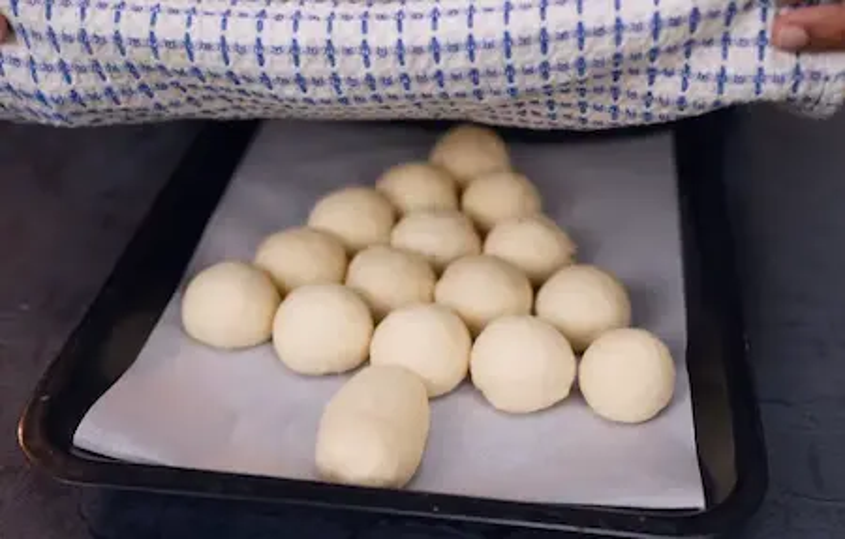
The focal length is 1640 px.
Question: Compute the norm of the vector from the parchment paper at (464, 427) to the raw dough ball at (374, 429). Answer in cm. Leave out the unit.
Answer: 5.5

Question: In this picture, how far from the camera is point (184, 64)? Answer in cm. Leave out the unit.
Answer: 71.9

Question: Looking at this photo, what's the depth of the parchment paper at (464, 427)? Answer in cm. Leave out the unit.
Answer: 75.1

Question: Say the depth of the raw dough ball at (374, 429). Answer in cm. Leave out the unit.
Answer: 71.4

